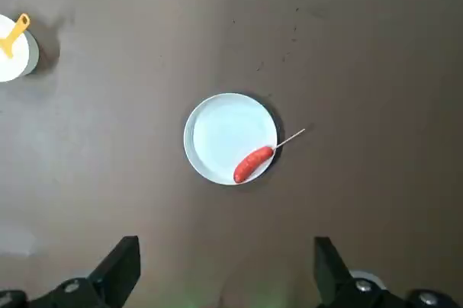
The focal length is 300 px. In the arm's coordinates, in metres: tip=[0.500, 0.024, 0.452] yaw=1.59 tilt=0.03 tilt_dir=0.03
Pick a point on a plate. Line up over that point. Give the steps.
Plate: pixel (221, 130)
Spot straight below the gripper: (241, 131)
Error right in the picture ~ -0.040 m
Error up in the picture ~ 0.002 m
Picture right, in the arm's axes = (cos(yaw), sin(yaw)) = (cos(1.59), sin(1.59)) = (-0.019, 1.000)
Picture up, in the arm's axes = (-sin(yaw), cos(yaw)) = (-1.000, -0.019)
Move = error right * picture right + error up * picture up = -0.040 * (-0.019, 1.000) + 0.002 * (-1.000, -0.019) = (-0.001, -0.040) m
New position = tip + move = (0.500, 0.024) + (-0.001, -0.040) = (0.499, -0.016) m
Length of the move = sqrt((-0.001)**2 + (-0.040)**2) = 0.040 m
Lined up to begin with (within 0.02 m)? 0.040 >= 0.02, so no
